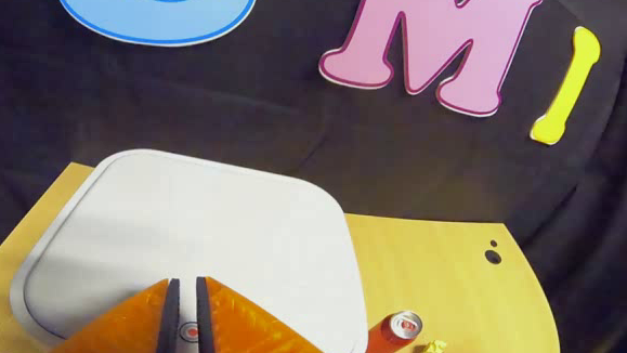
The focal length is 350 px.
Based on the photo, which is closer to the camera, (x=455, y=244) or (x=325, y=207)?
(x=325, y=207)

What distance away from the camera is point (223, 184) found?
281 millimetres

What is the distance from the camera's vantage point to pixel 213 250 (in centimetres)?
21.4

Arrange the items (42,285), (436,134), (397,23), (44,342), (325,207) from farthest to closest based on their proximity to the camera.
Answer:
1. (436,134)
2. (397,23)
3. (325,207)
4. (42,285)
5. (44,342)

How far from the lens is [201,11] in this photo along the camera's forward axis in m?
0.393

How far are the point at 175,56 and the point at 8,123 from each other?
390 millimetres

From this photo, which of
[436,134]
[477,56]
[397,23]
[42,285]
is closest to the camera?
[42,285]

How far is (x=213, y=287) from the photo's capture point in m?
0.150

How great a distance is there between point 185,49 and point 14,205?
0.647 metres

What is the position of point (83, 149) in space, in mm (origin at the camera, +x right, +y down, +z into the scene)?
(-430, -47, 550)

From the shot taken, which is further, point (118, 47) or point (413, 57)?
point (413, 57)

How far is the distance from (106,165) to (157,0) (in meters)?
0.280

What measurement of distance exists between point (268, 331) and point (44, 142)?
65.0 centimetres

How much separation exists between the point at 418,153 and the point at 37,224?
0.738 meters

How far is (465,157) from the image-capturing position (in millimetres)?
704

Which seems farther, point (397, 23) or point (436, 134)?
point (436, 134)

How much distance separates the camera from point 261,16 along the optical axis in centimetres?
42.3

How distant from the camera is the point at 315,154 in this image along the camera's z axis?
63.4 centimetres

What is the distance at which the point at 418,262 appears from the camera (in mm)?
740

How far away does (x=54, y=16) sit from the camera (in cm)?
34.2

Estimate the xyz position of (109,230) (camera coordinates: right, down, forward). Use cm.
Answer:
(-12.7, 4.4, 19.4)

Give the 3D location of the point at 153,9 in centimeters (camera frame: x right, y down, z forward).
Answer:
(-20.0, -25.3, 37.2)

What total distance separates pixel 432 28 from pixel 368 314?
1.769 feet
